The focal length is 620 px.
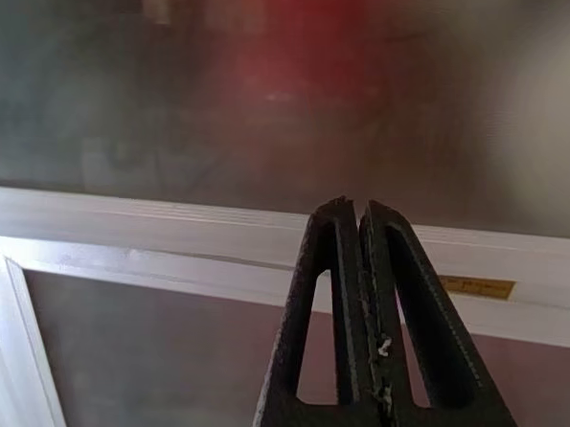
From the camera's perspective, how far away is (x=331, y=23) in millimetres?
299

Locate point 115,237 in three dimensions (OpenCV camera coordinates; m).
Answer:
(-0.108, 0.015, 0.396)

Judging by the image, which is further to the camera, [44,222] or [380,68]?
[44,222]

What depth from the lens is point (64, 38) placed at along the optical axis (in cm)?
32.3

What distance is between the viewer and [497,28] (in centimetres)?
29.0

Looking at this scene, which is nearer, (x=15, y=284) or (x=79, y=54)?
(x=79, y=54)

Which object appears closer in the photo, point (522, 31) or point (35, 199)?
point (522, 31)

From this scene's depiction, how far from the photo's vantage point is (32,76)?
340 mm

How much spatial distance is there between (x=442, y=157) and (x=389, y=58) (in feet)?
0.211

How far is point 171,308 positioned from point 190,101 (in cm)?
16.2

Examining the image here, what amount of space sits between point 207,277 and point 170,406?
166 millimetres

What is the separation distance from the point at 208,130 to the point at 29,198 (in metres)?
0.128

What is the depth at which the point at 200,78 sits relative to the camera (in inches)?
12.84

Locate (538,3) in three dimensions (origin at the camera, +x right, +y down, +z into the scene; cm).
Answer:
(11.5, -9.5, 28.2)

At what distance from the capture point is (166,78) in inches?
12.96

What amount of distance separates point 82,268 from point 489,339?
276 millimetres

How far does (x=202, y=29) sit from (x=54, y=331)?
0.900 feet

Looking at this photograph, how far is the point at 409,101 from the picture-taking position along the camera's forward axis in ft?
1.047

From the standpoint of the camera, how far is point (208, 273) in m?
0.403

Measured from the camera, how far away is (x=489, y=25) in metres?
0.290

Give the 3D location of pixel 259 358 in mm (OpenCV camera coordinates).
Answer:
(-20, 107, 458)
